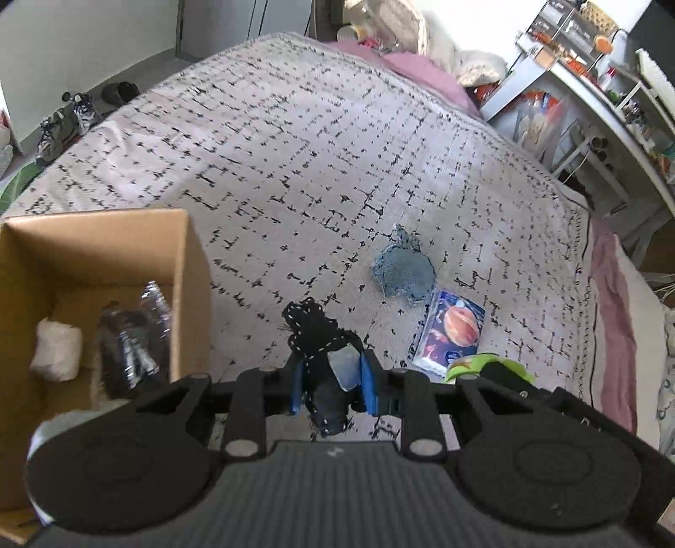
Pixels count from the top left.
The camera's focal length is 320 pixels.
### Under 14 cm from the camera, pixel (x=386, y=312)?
No.

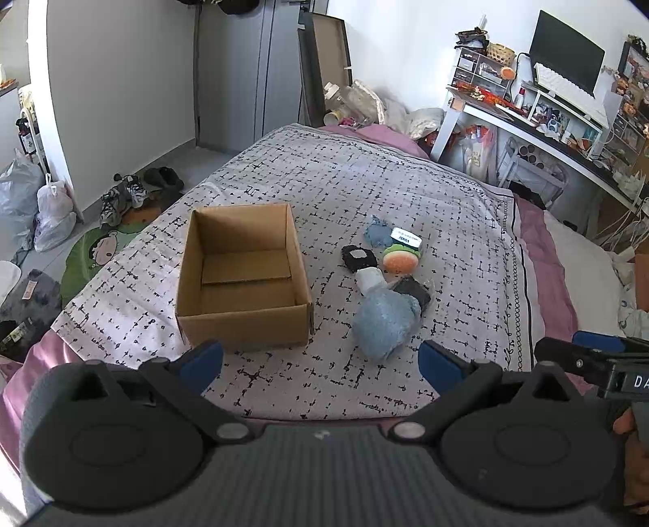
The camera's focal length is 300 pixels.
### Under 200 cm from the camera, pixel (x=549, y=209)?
Yes.

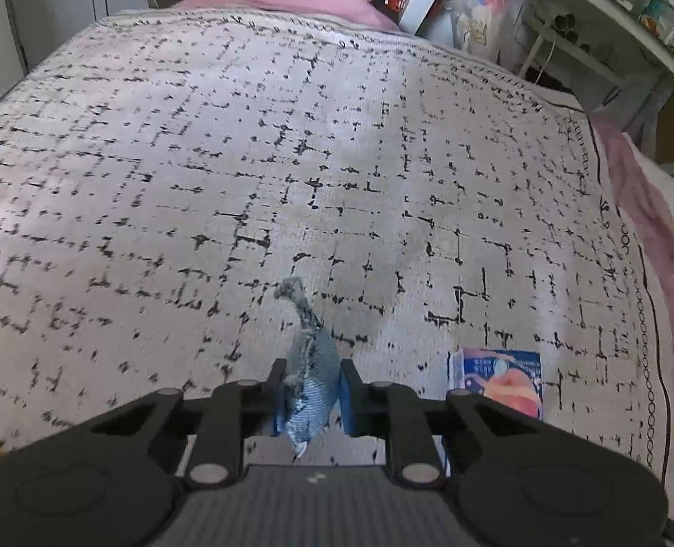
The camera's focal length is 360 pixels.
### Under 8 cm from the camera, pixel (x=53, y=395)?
No.

